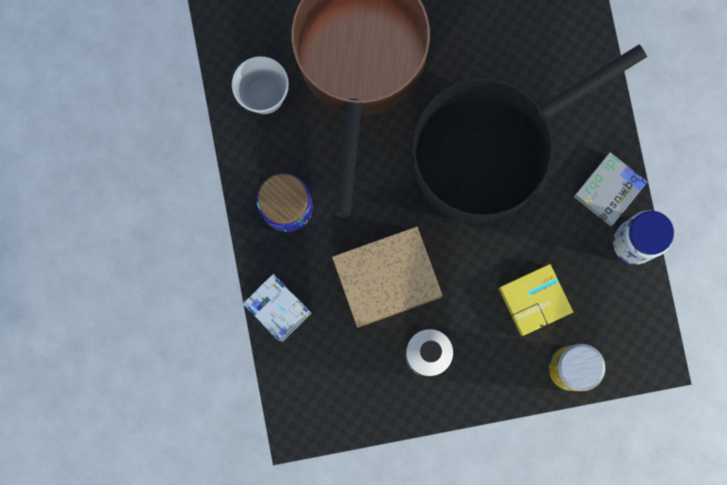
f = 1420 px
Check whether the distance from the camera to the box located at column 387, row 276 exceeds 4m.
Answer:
No
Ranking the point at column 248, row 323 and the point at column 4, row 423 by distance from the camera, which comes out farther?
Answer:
The point at column 4, row 423 sits farther back.
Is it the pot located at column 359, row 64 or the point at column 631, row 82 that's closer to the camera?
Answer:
Looks like the pot located at column 359, row 64.
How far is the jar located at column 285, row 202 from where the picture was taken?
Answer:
The jar located at column 285, row 202 sits about 2.05m away.
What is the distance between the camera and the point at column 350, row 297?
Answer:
Estimated at 2.08m.
